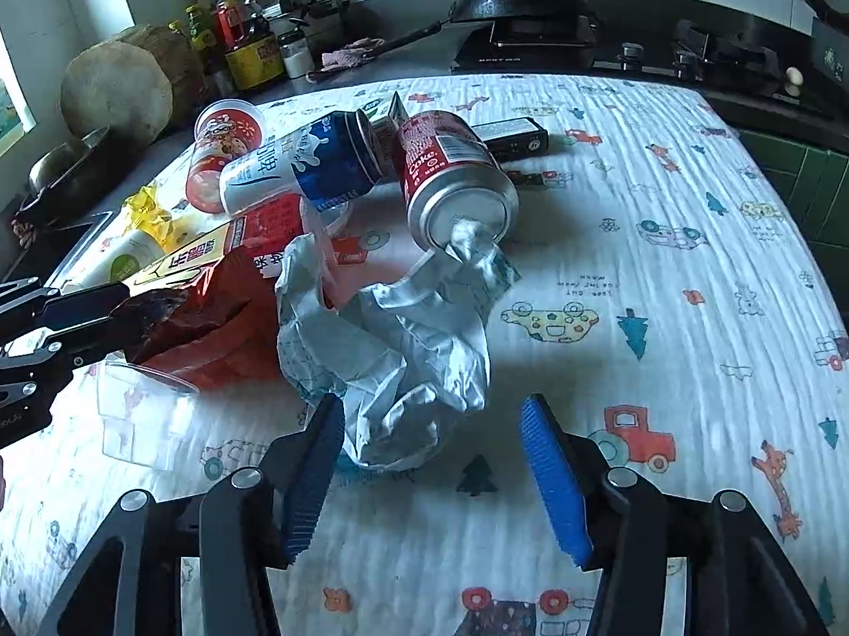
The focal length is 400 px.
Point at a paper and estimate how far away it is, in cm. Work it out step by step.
Pixel: (404, 353)
Edges: (279, 359), (486, 341)
Apparent span = √((486 - 279)² + (359 - 341)²) = 208 px
Actual span ≈ 7.8 cm
Depth = focal length × actual span / apparent span = 400 × 7.8 / 208 = 15.0 cm
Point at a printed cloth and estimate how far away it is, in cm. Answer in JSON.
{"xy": [670, 312], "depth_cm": 19.4}
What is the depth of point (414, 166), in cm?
21.9
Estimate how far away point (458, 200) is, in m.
0.205
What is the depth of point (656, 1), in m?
0.670
